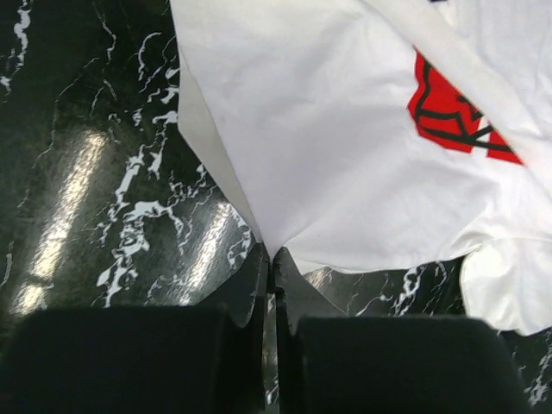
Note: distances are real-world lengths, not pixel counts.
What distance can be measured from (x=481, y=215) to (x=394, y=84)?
18.1cm

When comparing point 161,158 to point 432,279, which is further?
point 432,279

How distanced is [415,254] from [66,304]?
1.052 feet

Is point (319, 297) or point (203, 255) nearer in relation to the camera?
point (319, 297)

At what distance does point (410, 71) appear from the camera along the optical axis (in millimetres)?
316

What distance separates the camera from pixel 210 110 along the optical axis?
0.27 m

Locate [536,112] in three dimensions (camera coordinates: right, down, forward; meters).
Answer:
(0.301, -0.114, 0.387)

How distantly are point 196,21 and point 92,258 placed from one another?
0.21 metres

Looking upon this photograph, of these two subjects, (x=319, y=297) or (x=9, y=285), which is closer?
(x=319, y=297)

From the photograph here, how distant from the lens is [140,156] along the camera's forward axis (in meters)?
0.27

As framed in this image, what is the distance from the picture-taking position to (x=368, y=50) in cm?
29.4

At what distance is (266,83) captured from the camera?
0.27 meters

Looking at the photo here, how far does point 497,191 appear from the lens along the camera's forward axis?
379 millimetres

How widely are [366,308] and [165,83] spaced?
0.30 m

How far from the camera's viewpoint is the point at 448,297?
16.19 inches

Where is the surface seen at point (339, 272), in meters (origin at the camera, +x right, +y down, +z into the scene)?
(0.065, 0.066, 0.353)

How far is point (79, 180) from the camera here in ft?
0.86

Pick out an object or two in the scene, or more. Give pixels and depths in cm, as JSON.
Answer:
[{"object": "white fabric", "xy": [293, 155], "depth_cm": 28.0}]
